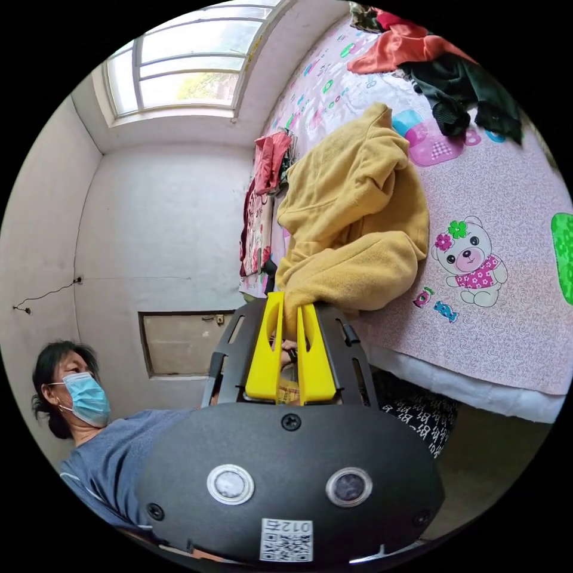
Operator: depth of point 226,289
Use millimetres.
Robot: 2592 mm
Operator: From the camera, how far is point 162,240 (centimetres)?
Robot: 211.4 cm
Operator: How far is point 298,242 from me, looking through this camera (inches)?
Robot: 25.8 in
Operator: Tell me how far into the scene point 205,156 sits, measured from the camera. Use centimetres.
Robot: 222.7 cm
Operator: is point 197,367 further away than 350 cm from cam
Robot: nope
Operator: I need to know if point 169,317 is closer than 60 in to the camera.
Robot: nope
